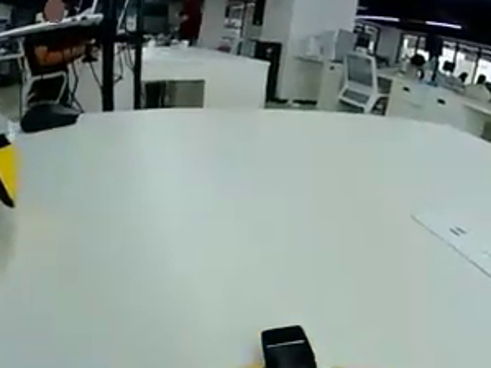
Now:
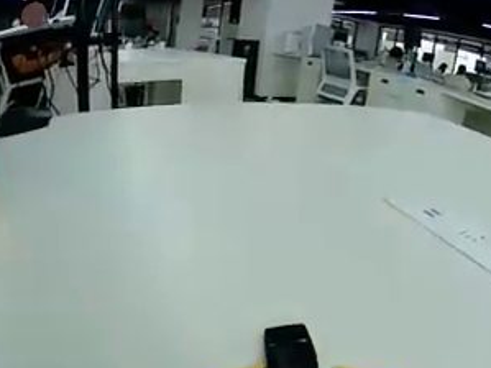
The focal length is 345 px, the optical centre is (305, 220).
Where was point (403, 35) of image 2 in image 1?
[424, 42]
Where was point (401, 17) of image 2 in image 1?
[423, 24]
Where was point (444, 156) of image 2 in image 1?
[465, 171]
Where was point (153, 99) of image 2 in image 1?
[175, 98]
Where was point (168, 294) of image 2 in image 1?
[200, 301]
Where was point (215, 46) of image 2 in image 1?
[238, 47]
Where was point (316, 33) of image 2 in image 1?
[338, 38]
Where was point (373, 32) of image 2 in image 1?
[395, 38]
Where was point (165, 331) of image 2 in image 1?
[197, 337]
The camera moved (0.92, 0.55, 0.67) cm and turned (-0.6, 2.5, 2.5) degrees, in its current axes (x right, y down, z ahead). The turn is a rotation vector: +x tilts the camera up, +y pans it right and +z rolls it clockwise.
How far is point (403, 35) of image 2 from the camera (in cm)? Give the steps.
Same point in image 1: (424, 42)
Lens distortion: too large to triangulate
Estimated depth ~ 480.6 cm
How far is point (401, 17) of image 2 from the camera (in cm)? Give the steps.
Same point in image 1: (423, 24)
Lens distortion: too large to triangulate
Estimated depth ~ 486.3 cm
